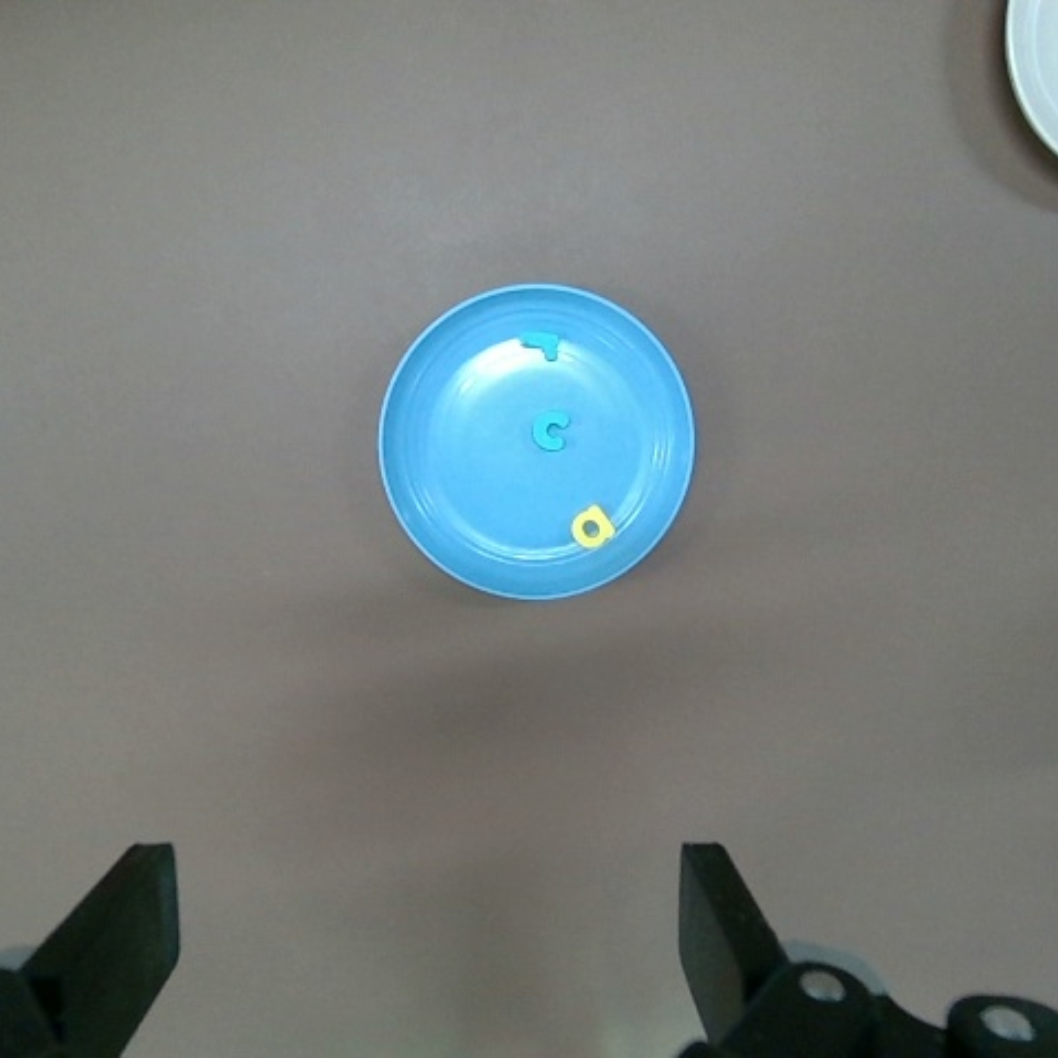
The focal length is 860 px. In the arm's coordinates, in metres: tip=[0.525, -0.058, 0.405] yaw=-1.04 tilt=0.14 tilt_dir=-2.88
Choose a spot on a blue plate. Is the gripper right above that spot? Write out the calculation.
Blue plate: pixel (468, 474)
Spot straight below the gripper: (491, 498)
Gap right in the picture ≈ -0.014 m
Gap up in the picture ≈ 0.015 m
Picture right, in the arm's axes = (cos(yaw), sin(yaw)) = (cos(-1.04), sin(-1.04)) = (0.506, -0.862)
Picture up, in the arm's axes = (-sin(yaw), cos(yaw)) = (0.862, 0.506)
Move = gap right × picture right + gap up × picture up = -0.014 × (0.506, -0.862) + 0.015 × (0.862, 0.506) = (0.006, 0.020) m
New position = tip + move = (0.525, -0.058) + (0.006, 0.020) = (0.531, -0.038) m
Distance to move = √(0.006² + 0.020²) = 0.021 m
Lined up (within 0.02 m)? 0.021 ≥ 0.02, so no
